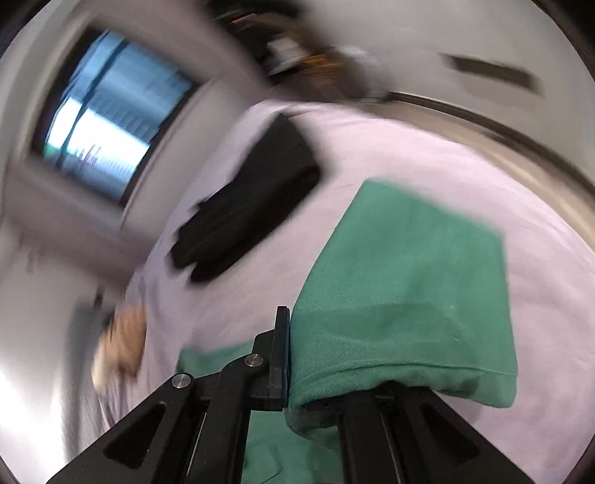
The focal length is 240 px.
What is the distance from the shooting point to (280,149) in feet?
1.298

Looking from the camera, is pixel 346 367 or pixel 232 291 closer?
pixel 346 367

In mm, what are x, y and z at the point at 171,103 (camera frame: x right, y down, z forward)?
(-887, -1006, 1288)

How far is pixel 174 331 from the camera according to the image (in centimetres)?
55.6

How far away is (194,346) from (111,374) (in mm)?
996

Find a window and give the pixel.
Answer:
[113, 116]

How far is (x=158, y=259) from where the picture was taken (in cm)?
104.8

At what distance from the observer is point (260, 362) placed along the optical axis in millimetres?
75

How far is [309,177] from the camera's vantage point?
336 mm

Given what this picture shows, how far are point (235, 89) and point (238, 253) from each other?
53.20 inches

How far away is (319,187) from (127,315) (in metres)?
1.021

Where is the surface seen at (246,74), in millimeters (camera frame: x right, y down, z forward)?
(-317, -1079, 1202)

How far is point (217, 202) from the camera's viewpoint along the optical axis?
1.602 ft

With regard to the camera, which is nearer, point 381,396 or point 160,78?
point 381,396

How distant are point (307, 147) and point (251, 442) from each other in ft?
1.413

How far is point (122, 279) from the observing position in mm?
1830

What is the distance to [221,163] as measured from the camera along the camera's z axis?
86.1 centimetres

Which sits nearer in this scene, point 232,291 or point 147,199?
point 232,291
